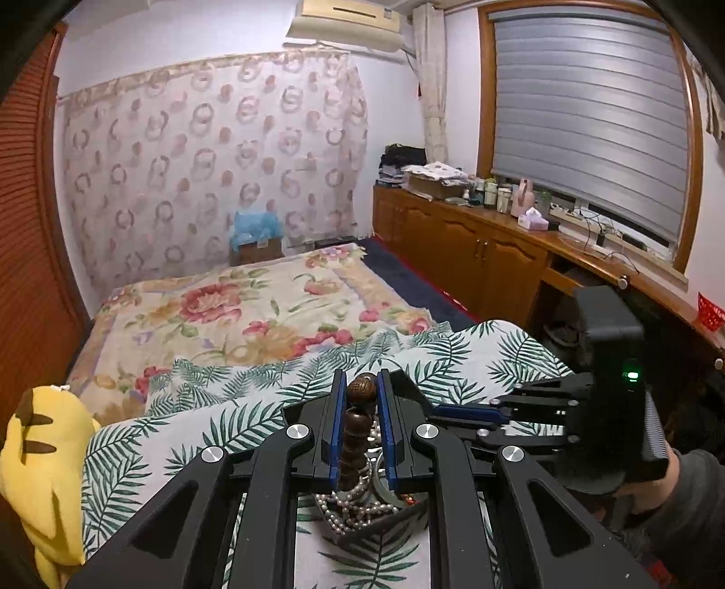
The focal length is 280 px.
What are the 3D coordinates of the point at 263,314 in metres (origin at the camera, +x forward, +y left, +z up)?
(0.942, 0.350, -0.021)

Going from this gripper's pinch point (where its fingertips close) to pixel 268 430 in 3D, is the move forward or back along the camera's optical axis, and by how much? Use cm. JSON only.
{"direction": "forward", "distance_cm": 13.5}

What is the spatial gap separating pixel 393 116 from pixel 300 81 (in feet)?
2.657

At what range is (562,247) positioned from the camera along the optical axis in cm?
103.1

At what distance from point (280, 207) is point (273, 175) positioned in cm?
25.2

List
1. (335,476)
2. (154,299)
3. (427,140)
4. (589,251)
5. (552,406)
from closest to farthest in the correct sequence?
(335,476), (552,406), (154,299), (589,251), (427,140)

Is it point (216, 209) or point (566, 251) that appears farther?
point (216, 209)

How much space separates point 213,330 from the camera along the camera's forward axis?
846 millimetres

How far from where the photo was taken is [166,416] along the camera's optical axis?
25.7cm

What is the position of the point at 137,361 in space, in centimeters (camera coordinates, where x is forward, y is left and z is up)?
(65.8, 71.2, -16.8)

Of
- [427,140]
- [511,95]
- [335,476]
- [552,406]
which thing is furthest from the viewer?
[427,140]

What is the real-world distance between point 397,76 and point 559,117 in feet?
4.387

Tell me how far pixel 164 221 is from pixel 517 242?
2145mm

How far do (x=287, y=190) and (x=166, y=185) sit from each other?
2.914 ft

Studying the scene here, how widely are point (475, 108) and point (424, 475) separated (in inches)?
85.86

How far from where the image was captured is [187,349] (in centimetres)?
75.1

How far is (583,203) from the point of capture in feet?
3.785

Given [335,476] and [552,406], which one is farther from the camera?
[552,406]

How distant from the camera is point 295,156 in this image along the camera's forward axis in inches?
68.27

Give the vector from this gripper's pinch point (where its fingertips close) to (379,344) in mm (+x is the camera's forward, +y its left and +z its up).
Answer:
(579, -43, -56)

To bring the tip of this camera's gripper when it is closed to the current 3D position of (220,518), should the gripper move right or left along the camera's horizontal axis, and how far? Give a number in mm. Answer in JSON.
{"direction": "left", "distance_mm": 35}

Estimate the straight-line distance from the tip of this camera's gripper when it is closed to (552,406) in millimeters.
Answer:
145

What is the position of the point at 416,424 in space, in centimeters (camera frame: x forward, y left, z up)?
(8.5, -1.8, -3.8)

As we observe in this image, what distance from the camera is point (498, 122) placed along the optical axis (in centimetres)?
142.8

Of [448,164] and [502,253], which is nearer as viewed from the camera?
[502,253]

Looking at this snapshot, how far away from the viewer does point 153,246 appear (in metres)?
1.503

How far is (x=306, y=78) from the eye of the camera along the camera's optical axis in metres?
1.442
